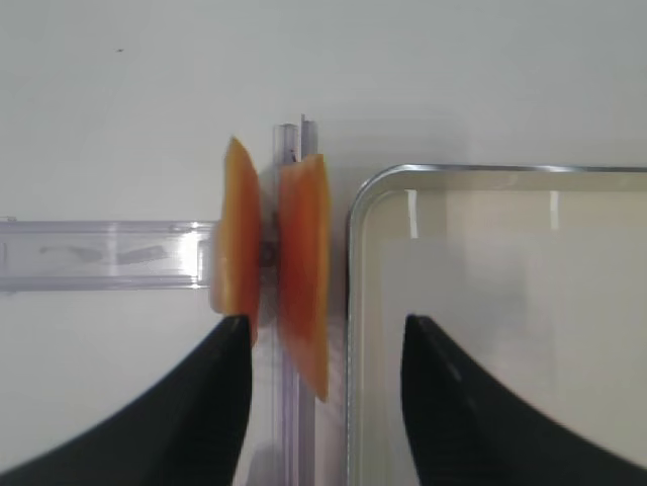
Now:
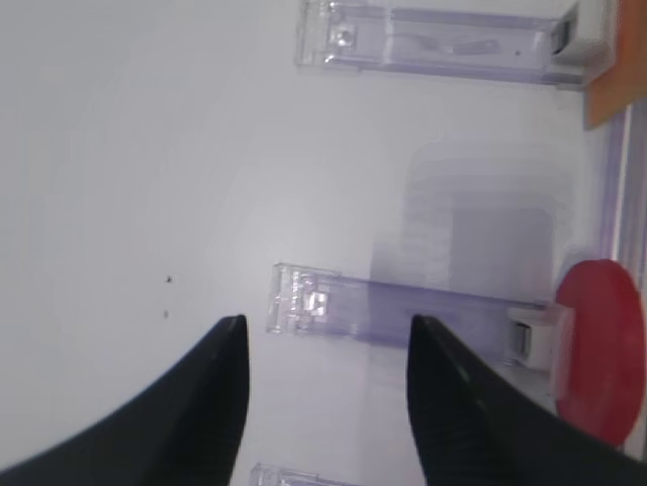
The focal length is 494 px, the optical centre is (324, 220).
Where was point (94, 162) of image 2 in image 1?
out of view
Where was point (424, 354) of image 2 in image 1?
on the gripper
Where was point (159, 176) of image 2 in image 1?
out of view
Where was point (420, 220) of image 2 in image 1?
hidden
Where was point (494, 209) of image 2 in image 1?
hidden
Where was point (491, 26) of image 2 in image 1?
[153, 232]
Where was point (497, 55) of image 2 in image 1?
[164, 261]
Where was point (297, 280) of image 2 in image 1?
out of view
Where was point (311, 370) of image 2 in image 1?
out of view
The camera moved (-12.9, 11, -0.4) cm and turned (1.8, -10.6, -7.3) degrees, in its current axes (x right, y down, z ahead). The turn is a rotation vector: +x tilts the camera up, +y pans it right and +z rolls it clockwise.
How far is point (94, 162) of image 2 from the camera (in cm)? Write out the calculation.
Same point in image 1: out of view, so can't triangulate
Depth by eye ≈ 29.2 cm
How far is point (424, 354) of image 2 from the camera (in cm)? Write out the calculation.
Same point in image 1: it moves with the camera, so can't triangulate
Depth by eye ≈ 10.2 cm
